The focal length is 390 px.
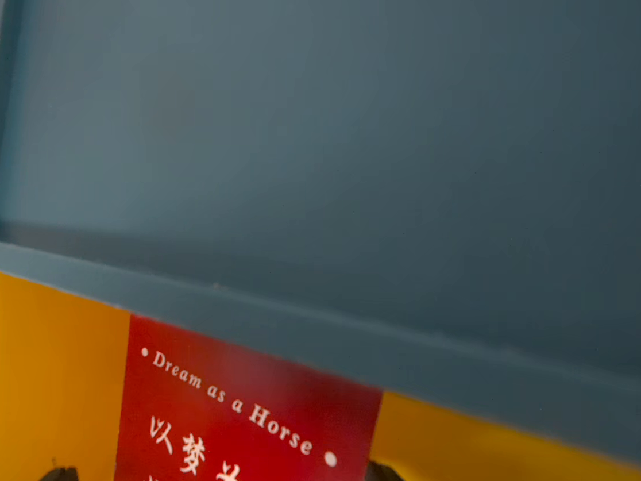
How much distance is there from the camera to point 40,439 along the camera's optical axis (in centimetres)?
10.9

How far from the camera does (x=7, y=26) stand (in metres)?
0.083

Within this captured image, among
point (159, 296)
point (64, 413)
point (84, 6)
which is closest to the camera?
point (159, 296)

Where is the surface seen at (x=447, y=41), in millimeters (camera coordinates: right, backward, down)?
(14, -52, -21)

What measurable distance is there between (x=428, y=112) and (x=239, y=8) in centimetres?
3.3

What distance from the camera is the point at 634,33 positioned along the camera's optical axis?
4.6cm

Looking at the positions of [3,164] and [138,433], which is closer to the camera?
[3,164]

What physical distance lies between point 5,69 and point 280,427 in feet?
0.394

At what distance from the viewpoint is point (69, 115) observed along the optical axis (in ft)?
0.240

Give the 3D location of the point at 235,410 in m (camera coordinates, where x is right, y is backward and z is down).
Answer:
(-0.028, -0.123, 0.053)

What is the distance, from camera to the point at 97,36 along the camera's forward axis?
7.3cm

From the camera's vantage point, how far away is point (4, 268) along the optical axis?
69 millimetres

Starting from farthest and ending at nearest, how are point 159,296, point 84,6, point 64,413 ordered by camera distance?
point 64,413 → point 84,6 → point 159,296

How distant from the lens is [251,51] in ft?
0.194

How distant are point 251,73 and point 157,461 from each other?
135 mm

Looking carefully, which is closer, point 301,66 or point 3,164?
point 301,66

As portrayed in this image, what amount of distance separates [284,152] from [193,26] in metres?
0.029

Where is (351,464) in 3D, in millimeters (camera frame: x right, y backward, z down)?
(8, -109, 58)

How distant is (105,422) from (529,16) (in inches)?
6.32

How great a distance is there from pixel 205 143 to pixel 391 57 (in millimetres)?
28

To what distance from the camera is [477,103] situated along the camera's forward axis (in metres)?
0.051

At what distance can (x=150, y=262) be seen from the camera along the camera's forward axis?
0.194ft
